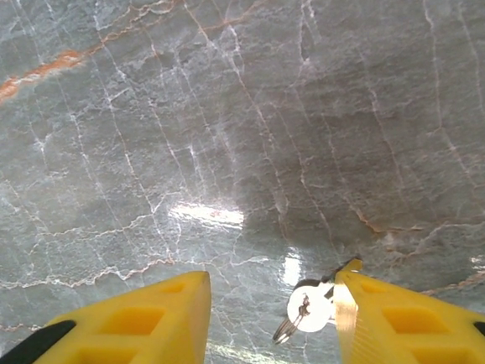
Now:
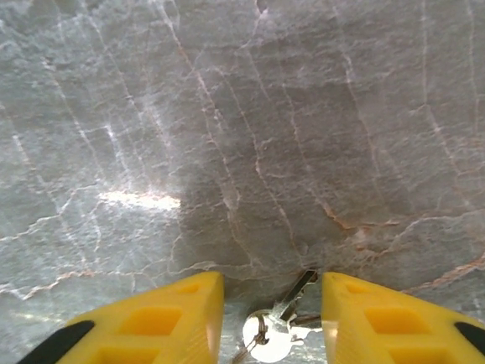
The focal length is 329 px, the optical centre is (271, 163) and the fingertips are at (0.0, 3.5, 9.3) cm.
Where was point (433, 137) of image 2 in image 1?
[449, 155]
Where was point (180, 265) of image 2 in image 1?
[241, 258]
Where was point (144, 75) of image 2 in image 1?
[218, 109]
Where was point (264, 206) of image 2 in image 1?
[308, 211]
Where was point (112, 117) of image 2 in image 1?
[193, 140]
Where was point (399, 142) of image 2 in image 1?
[420, 159]
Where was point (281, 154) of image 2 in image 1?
[321, 169]
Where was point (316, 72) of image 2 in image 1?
[348, 104]
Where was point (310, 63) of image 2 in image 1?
[343, 97]
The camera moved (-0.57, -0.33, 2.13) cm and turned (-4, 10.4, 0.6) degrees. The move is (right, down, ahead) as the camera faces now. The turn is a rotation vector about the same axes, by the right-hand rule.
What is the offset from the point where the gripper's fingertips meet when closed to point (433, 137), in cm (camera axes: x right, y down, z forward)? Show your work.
Same point in image 1: (449, 155)
Lens distortion: small
Without the rotation = (449, 155) rotated by (4, -10.4, -0.6) degrees = (378, 132)
Parallax in x = 378 - 433 = -55 px
Pixels from centre = 378 - 271 = 107 px
Depth = (focal length * move right - pixels from centre * move ahead) / parallax = (329 * (-0.57) - 107 * 2.13) / (-55) = (-187.53 - 227.91) / (-55) = -415.44 / (-55) = 7.6 cm
Right of the camera = (x - centre x) * depth / focal length = (433 - 271) * 7.6 / 329 = 3.7 cm
Down from the camera = (y - centre y) * depth / focal length = (137 - 163) * 7.6 / 329 = -0.6 cm
Offset = (right, down, depth) - fingertips = (3.7, -0.6, 7.6) - (0.0, 3.5, 9.3) = (3.7, -4.1, -1.7) cm
Between the fingers? no
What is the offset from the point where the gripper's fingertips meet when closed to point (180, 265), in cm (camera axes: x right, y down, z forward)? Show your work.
Same point in image 1: (241, 258)
Lens distortion: small
Without the rotation = (241, 258) rotated by (4, -10.4, -0.6) degrees = (181, 237)
Parallax in y = 237 - 265 = -28 px
Pixels from centre = 237 - 163 = 74 px
Depth = (focal length * move down - pixels from centre * move ahead) / parallax = (329 * (-0.33) - 74 * 2.13) / (-28) = (-108.57 - 157.62) / (-28) = -266.19 / (-28) = 9.5 cm
Right of the camera = (x - centre x) * depth / focal length = (180 - 271) * 9.5 / 329 = -2.6 cm
Down from the camera = (y - centre y) * depth / focal length = (265 - 163) * 9.5 / 329 = 2.9 cm
Offset = (right, down, depth) - fingertips = (-2.6, 2.9, 9.5) - (0.0, 3.5, 9.3) = (-2.6, -0.6, 0.2) cm
Between the fingers? maybe
